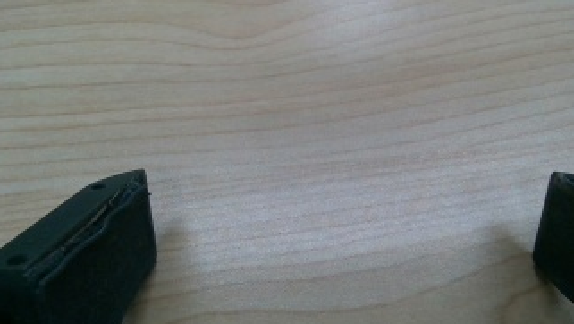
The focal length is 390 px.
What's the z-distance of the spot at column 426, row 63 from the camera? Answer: ~13.4cm
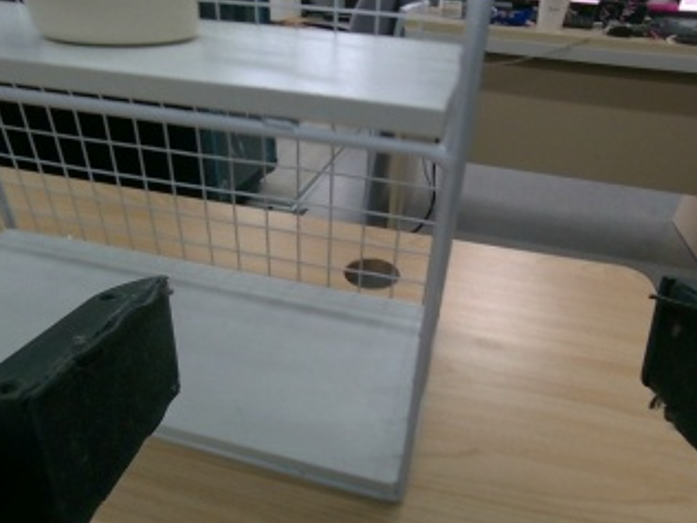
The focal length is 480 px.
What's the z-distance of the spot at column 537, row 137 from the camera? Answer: ~151.0cm
